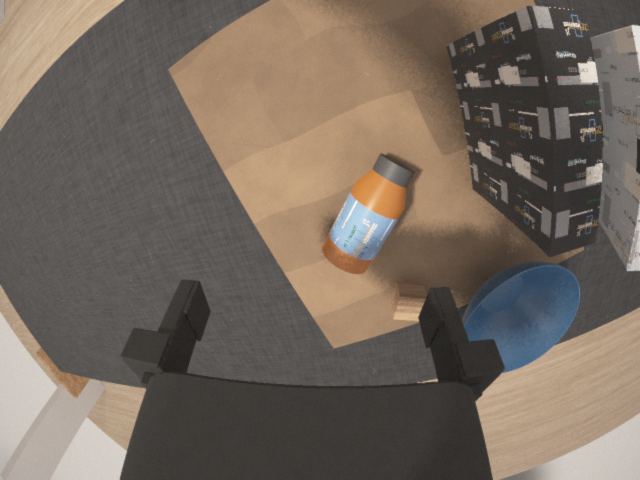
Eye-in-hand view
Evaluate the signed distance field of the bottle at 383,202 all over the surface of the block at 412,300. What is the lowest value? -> 4 centimeters
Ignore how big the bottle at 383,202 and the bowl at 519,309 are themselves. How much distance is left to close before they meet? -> 10 centimeters
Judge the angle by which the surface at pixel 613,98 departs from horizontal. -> 65 deg
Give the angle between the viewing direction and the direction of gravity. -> 27 deg
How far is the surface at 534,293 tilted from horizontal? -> 45 deg
